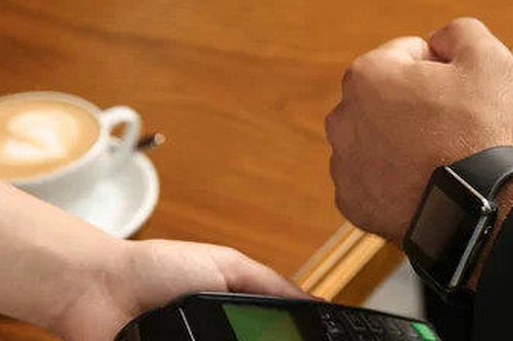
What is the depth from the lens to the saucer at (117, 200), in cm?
118.1
